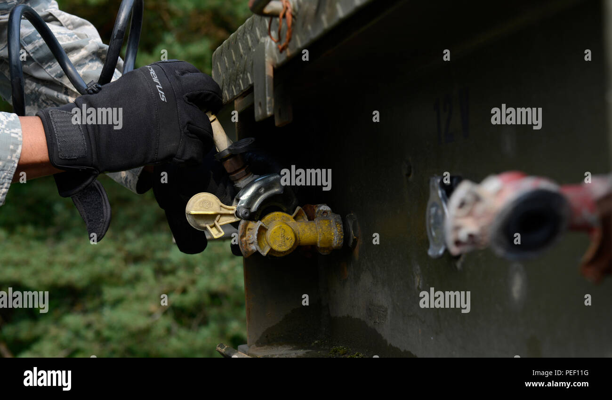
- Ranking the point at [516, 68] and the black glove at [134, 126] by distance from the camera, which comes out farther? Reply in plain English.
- The black glove at [134, 126].
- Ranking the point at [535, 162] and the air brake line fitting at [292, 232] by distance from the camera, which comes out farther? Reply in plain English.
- The air brake line fitting at [292, 232].
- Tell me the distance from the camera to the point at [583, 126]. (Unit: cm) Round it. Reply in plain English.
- Roughly 64 cm from the viewpoint.
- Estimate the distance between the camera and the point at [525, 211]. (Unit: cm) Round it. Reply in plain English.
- It's 56 cm away.
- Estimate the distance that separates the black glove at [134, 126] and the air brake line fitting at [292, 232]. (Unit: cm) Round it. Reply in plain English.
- approx 18 cm
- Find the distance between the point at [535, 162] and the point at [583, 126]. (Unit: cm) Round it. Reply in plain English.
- I'd say 5 cm.
